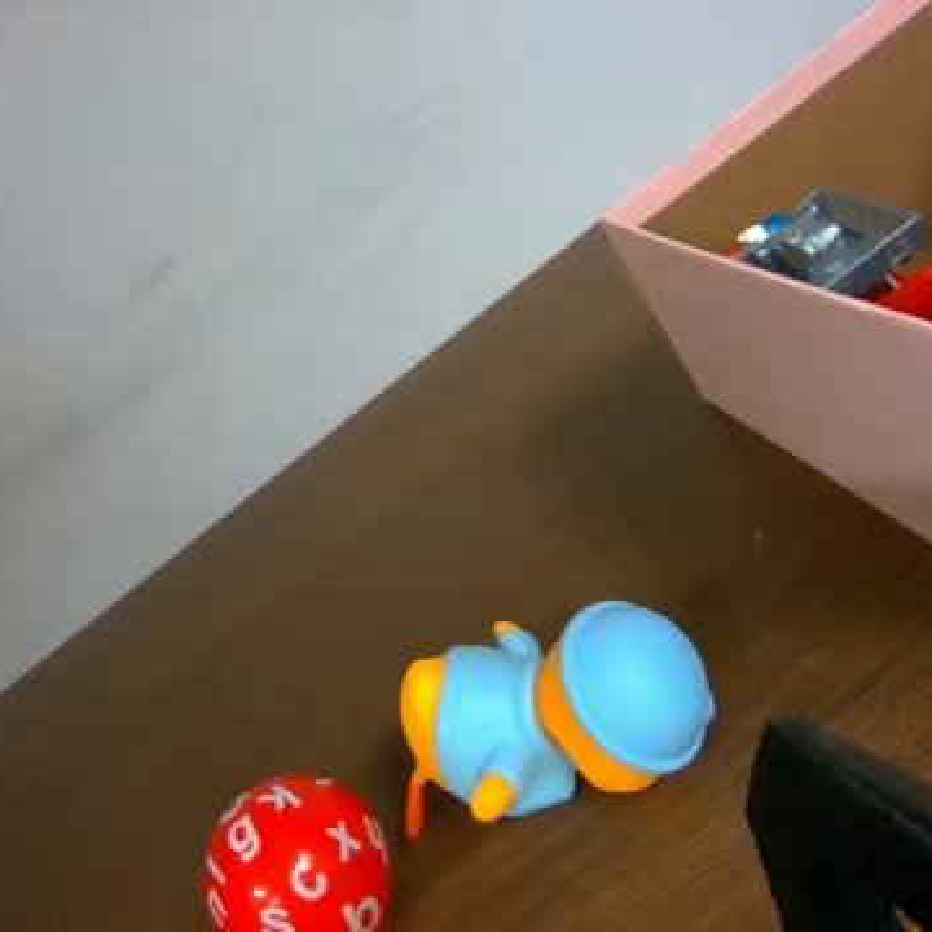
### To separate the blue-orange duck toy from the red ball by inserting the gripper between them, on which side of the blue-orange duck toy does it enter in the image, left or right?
left

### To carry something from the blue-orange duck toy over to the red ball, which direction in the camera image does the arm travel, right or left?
left

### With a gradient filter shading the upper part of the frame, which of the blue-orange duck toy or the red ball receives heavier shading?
the blue-orange duck toy

